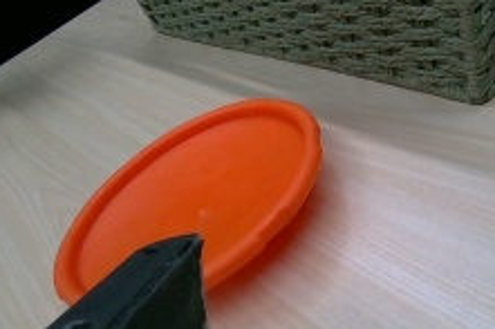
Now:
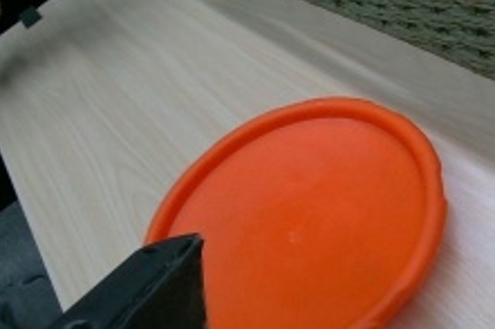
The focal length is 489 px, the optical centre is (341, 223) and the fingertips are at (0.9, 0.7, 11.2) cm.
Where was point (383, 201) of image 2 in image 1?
[278, 170]
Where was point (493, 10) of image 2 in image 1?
[358, 15]
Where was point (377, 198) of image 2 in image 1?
[273, 169]
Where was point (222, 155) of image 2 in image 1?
[142, 162]
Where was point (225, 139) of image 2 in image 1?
[144, 148]
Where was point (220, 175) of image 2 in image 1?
[140, 180]
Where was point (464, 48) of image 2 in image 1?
[345, 56]
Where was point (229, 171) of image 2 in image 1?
[148, 174]
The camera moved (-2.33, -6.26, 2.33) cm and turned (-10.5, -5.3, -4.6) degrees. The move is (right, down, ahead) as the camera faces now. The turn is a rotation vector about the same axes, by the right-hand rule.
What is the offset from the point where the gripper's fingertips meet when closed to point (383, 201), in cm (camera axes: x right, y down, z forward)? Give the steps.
In image 1: (278, 170)
Lens distortion: small
Without the rotation = (278, 170) rotated by (10.5, 5.3, 4.6) degrees = (330, 74)
Shift in y = 74 - 201 = -127 px
Pixels from centre = 74 - 223 = -149 px
Depth = (focal length * move down - pixels from centre * move ahead) / shift = (489 * (-6.26) - (-149) * 2.33) / (-127) = (-3061.14 - (-347.17)) / (-127) = -2713.97 / (-127) = 21.4 cm
Right of the camera = (x - centre x) * depth / focal length = (383 - 341) * 21.4 / 489 = 1.8 cm
Down from the camera = (y - centre y) * depth / focal length = (201 - 223) * 21.4 / 489 = -1.0 cm
Offset = (right, down, depth) - fingertips = (1.8, -1.0, 21.4) - (0.9, 0.7, 11.2) = (0.9, -1.7, 10.2) cm
Is that point where the fingertips would close? no
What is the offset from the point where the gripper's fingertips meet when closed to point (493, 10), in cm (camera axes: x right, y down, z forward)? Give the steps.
In image 1: (358, 15)
Lens distortion: small
Without the rotation = (358, 15) rotated by (10.5, 5.3, 4.6) degrees = (430, -100)
Shift in y = -100 - 10 = -110 px
Pixels from centre = -100 - 223 = -323 px
Depth = (focal length * move down - pixels from centre * move ahead) / shift = (489 * (-6.26) - (-323) * 2.33) / (-110) = (-3061.14 - (-752.59)) / (-110) = -2308.55 / (-110) = 21.0 cm
Right of the camera ≈ 6.6 cm
Down from the camera ≈ -9.3 cm
Offset = (right, down, depth) - fingertips = (6.6, -9.3, 21.0) - (0.9, 0.7, 11.2) = (5.7, -10.0, 9.8) cm
Is that point where the fingertips would close? no
